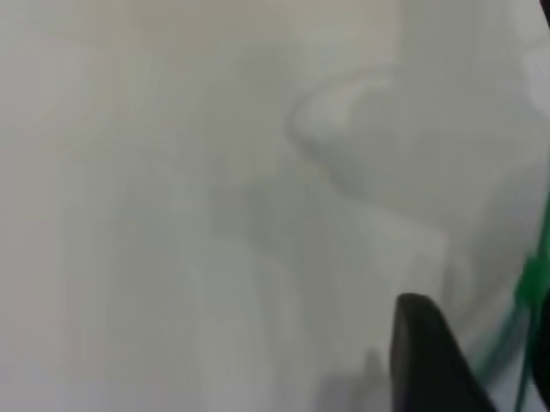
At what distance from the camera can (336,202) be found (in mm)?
293

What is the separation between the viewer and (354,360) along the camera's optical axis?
267 millimetres

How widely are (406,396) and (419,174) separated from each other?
21.8 cm

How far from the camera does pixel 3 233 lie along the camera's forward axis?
1.035 feet

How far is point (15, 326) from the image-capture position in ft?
0.972

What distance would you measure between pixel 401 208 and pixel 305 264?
6.1 centimetres

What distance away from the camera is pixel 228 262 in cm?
29.1

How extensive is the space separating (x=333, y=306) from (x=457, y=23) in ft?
0.612

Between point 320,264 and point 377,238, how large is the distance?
0.112 ft

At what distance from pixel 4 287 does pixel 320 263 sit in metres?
0.181

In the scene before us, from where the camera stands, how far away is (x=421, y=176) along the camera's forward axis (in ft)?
0.952

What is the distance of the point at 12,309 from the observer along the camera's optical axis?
300mm

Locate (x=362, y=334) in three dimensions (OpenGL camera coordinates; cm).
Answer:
(4.2, -6.3, -27.1)

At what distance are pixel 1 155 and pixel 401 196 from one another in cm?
24.8

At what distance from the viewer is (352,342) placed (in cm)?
27.1

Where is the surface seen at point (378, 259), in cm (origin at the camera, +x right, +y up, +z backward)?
(5.2, -2.5, -28.0)

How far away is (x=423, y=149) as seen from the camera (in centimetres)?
29.5

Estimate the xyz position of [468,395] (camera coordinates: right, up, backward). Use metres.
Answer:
(0.030, -0.029, -0.084)
